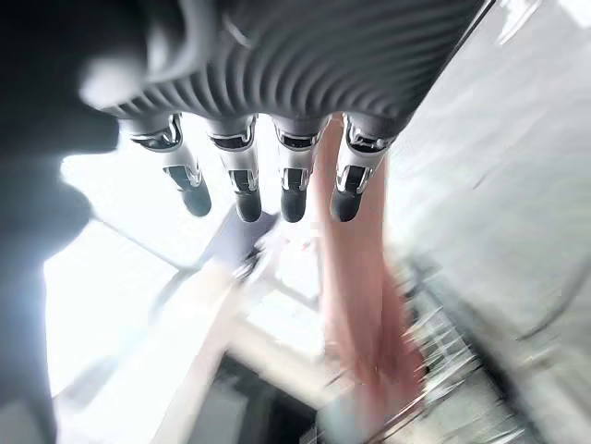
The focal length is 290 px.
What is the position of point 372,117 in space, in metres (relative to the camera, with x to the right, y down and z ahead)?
(0.024, -0.031, 0.076)

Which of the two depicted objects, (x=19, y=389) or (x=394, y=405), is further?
(x=394, y=405)

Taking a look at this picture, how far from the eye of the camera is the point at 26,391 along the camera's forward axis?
0.104m

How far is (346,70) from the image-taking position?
6.0cm

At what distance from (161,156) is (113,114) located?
3.8 cm

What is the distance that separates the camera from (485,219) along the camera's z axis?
1.039 metres

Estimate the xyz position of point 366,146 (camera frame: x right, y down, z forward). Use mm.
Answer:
(28, -30, 97)

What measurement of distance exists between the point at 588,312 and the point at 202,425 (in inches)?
32.66

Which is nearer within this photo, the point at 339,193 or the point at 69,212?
the point at 69,212

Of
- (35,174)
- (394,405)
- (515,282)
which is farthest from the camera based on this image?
(515,282)

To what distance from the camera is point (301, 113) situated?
0.069m

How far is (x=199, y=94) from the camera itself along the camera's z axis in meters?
0.064

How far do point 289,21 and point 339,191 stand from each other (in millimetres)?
88

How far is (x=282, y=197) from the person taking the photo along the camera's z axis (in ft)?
0.451

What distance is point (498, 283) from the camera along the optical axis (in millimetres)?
869

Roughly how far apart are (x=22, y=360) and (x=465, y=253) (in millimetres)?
1191

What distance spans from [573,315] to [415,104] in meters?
0.890

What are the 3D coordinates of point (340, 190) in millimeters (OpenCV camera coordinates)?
(26, -21, 131)

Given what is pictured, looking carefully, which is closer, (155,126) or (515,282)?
(155,126)

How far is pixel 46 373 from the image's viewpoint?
4.37 inches

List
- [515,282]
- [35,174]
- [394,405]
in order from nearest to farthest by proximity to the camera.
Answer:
[35,174]
[394,405]
[515,282]

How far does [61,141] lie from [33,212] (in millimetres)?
29

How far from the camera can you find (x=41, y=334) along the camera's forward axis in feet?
0.327
